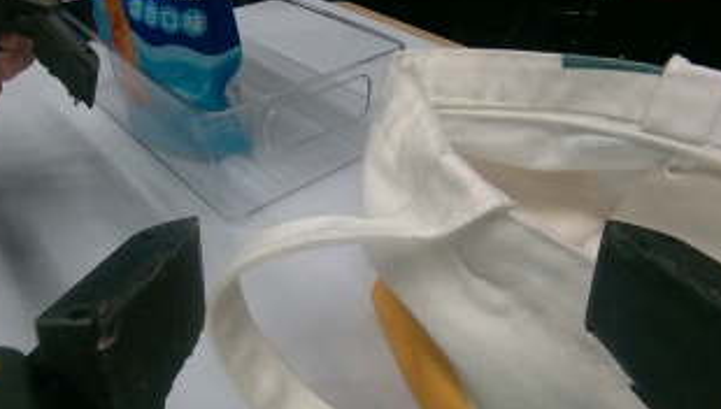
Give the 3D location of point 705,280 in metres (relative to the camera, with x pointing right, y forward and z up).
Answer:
(0.049, 0.073, -0.011)

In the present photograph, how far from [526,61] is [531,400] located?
15.4 cm

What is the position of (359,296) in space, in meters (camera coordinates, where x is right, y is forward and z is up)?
(-0.001, 0.273, -0.050)

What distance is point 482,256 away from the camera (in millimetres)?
154

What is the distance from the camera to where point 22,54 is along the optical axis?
0.24 metres

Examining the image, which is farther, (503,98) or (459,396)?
(503,98)

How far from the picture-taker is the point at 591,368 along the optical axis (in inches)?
5.42

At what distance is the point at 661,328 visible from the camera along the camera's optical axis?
0.08m

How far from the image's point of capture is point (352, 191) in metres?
0.35

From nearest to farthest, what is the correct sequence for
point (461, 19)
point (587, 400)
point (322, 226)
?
point (587, 400) → point (322, 226) → point (461, 19)

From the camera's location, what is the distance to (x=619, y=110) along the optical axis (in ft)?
0.74

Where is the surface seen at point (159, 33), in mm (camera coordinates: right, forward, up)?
(-122, 306, 104)

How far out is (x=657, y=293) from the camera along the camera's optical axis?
0.259ft

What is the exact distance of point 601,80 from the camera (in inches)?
8.90

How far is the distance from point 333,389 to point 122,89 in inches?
10.35

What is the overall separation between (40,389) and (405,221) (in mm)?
114

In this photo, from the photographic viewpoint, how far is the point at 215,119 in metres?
0.27

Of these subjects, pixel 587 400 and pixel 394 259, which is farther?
pixel 394 259

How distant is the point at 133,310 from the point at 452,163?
0.349ft

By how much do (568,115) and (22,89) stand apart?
1.513 ft

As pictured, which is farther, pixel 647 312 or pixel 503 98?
pixel 503 98

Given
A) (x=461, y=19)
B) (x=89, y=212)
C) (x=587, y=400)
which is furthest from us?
(x=461, y=19)

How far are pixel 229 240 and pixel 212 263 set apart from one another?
0.02 metres
